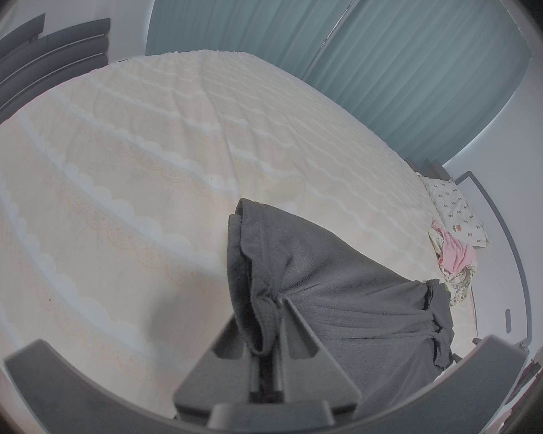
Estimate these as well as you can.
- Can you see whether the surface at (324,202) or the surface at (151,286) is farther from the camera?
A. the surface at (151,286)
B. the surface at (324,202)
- B
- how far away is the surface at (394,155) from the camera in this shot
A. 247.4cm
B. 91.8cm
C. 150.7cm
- B
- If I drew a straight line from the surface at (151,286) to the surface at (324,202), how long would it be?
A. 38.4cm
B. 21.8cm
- B
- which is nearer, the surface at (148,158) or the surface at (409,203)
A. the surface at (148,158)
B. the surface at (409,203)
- A
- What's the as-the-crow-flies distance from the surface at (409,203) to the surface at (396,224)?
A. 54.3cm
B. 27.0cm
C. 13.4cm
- B
